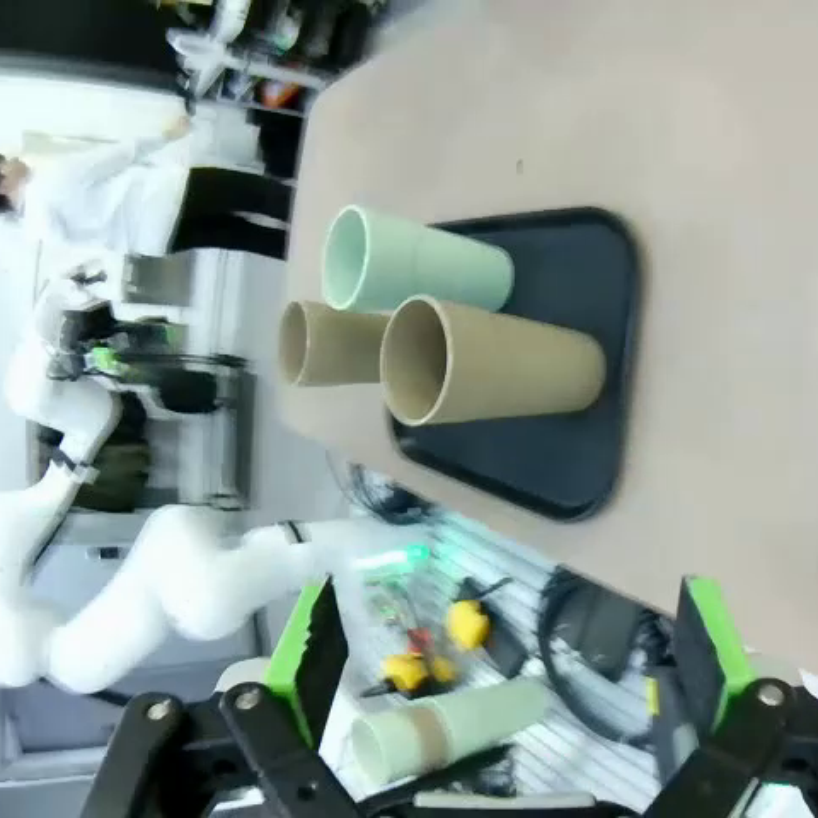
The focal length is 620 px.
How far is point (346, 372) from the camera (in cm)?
59.4
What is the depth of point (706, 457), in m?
0.415
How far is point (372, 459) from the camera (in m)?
0.784
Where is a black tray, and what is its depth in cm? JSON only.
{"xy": [551, 464], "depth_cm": 53.0}
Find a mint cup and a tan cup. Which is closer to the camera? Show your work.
Mint cup: pixel (384, 259), depth ≈ 46.6 cm
Tan cup: pixel (457, 362), depth ≈ 37.7 cm
Comparison: 37.7 < 46.6
Closer: tan cup
